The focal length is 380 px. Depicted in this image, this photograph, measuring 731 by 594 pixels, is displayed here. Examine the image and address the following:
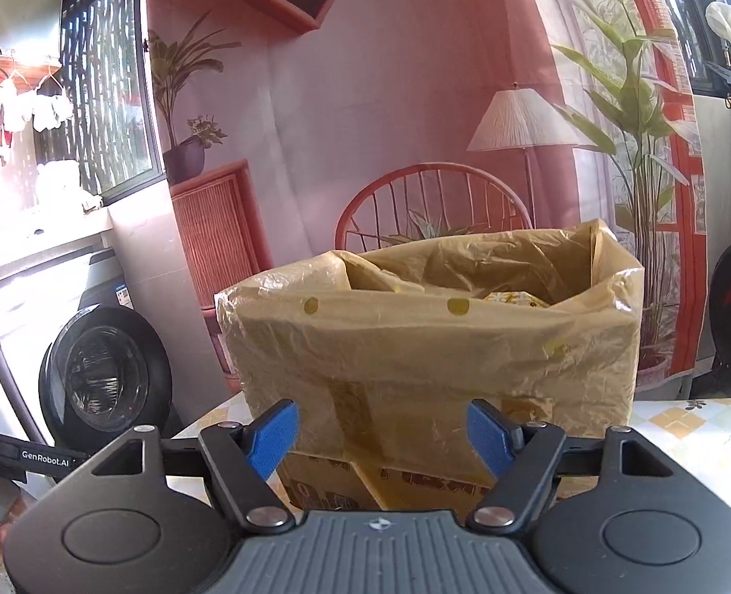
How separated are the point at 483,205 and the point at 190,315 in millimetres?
993

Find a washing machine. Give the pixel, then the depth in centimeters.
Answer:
[104, 379], 119.3 centimeters

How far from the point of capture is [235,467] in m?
0.072

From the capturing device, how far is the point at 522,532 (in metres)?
0.052

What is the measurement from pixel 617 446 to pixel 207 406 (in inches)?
57.56

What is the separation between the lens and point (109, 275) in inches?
43.28

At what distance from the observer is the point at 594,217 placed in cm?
68.4

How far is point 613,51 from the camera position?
0.567 m

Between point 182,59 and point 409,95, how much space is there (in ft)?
1.629

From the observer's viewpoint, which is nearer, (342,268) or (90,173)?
(342,268)

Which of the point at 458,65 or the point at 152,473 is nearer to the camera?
the point at 152,473

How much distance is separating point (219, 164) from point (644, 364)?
1.074 metres

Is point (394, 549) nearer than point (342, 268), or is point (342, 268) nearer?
point (394, 549)

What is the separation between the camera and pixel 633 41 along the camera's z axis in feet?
1.795

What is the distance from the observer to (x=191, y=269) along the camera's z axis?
78.5cm

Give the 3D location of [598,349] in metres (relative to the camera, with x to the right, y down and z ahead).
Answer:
(0.106, 0.023, 0.151)

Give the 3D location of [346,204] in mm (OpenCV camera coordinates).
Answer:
(-37, -177, 724)

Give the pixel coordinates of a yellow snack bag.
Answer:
[508,297]

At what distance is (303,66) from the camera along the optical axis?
649mm
